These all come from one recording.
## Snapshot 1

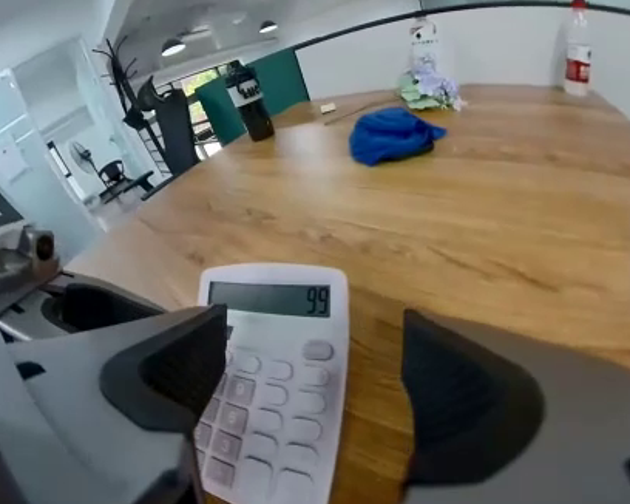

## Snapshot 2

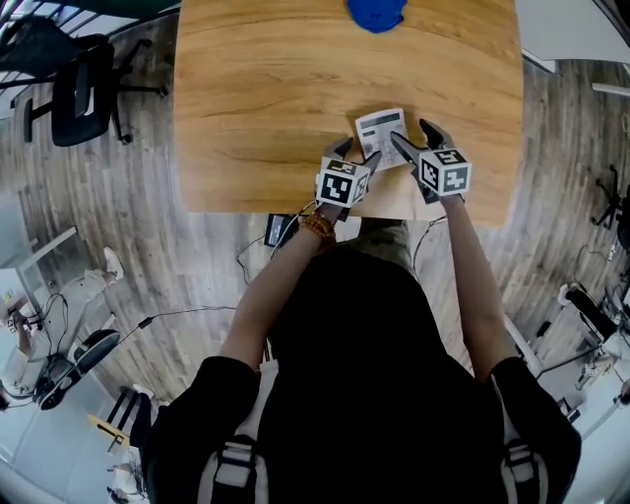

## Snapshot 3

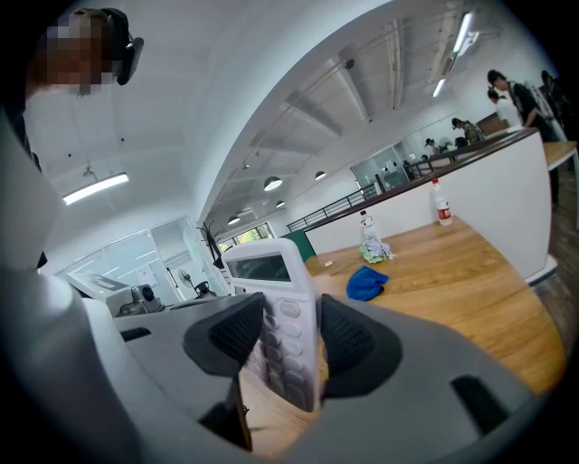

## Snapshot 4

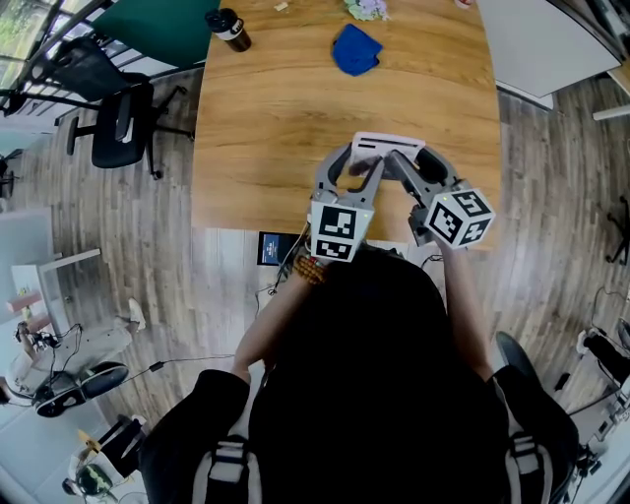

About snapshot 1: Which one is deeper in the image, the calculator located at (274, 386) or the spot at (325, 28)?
the spot at (325, 28)
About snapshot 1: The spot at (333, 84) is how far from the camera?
69.4 centimeters
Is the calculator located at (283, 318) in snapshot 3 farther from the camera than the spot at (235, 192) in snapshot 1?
nope
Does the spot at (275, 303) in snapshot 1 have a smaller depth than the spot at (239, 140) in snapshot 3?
yep
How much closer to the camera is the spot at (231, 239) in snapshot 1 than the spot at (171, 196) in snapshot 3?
235.7 centimeters
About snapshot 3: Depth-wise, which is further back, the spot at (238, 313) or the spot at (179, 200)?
the spot at (179, 200)
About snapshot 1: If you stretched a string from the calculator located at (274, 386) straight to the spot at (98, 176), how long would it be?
514.3 centimeters
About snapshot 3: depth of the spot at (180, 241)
375.8 centimeters
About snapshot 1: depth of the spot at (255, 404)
12.6 centimeters
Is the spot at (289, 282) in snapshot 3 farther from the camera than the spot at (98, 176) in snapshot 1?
nope
